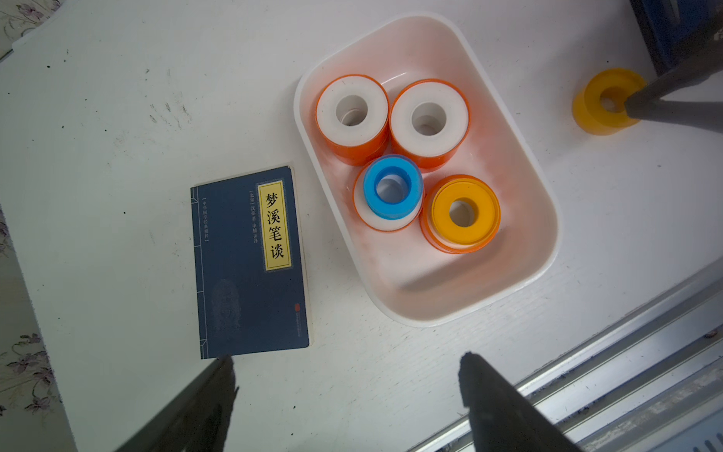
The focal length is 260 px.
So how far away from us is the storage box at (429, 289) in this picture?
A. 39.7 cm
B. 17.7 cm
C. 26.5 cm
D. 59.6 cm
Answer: C. 26.5 cm
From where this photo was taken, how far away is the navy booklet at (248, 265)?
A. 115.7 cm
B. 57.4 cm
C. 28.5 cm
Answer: C. 28.5 cm
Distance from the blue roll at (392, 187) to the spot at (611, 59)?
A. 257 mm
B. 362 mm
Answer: A. 257 mm
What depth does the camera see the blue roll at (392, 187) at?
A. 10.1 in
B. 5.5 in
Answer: A. 10.1 in
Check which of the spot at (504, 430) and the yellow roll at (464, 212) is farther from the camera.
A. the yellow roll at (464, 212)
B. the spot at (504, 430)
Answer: A. the yellow roll at (464, 212)
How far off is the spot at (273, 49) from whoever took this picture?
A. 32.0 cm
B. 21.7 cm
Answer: A. 32.0 cm
